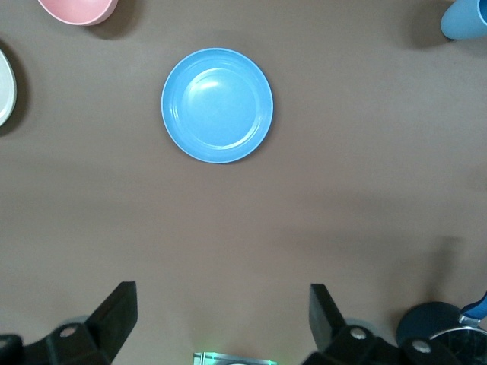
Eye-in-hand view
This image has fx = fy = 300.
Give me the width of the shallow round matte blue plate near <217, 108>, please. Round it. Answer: Approx. 20 centimetres
